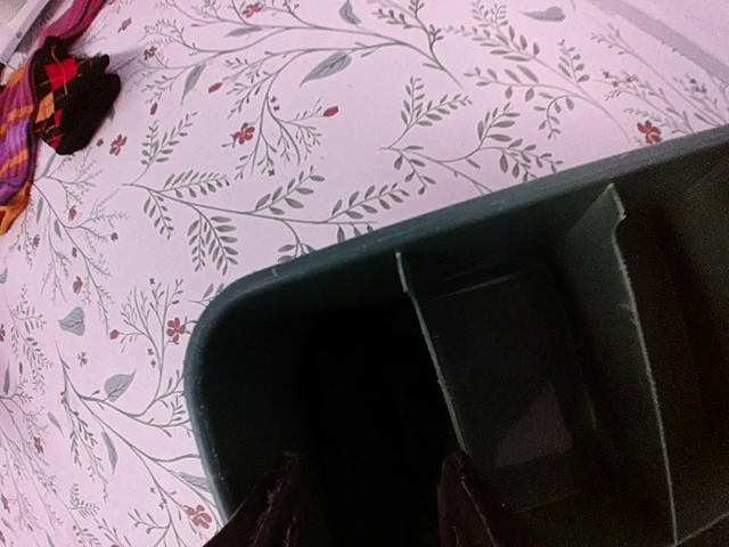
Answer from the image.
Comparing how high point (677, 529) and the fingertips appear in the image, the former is lower.
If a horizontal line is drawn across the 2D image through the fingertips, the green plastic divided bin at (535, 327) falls above it.
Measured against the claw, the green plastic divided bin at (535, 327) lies right.
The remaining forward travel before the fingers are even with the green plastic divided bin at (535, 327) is 64 millimetres.
